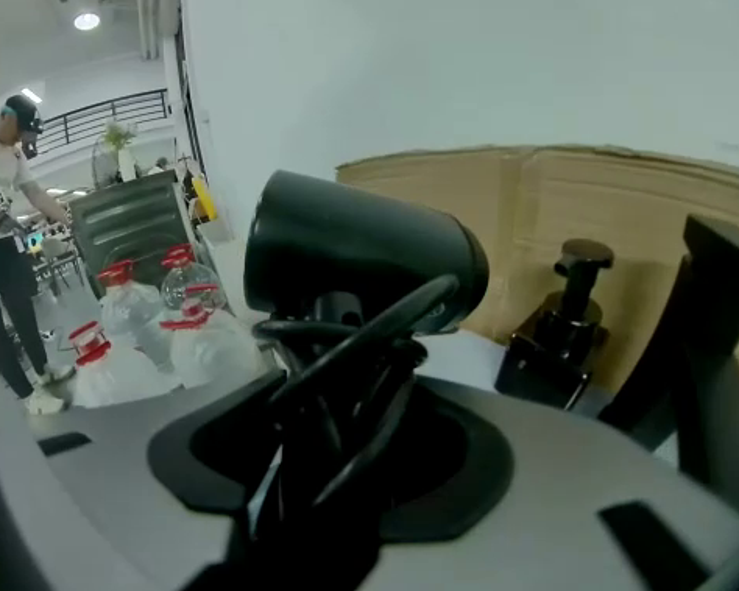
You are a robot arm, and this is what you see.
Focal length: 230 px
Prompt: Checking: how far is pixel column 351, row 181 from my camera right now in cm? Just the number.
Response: 35.5

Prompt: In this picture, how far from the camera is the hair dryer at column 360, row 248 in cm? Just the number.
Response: 9.8

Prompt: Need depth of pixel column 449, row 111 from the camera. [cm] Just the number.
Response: 21.4

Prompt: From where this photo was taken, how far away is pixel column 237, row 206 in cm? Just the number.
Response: 102.9

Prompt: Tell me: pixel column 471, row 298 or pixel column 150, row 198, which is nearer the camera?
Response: pixel column 471, row 298

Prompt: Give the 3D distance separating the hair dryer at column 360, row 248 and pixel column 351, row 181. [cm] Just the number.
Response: 30.7

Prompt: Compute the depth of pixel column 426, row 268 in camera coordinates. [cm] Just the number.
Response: 10.7

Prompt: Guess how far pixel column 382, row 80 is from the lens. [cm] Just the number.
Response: 24.3

